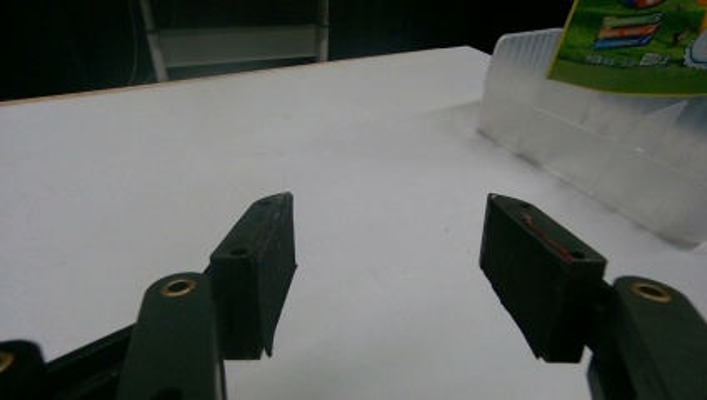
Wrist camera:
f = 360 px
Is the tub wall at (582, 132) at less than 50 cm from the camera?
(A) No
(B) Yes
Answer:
B
